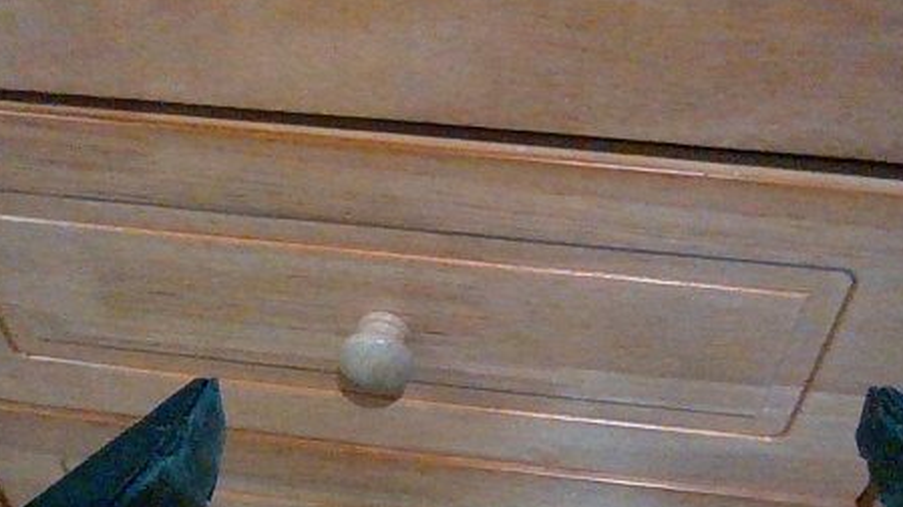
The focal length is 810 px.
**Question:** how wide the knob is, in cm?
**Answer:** That'd be about 2.7 cm.

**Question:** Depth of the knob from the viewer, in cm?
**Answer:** That's 27.5 cm.

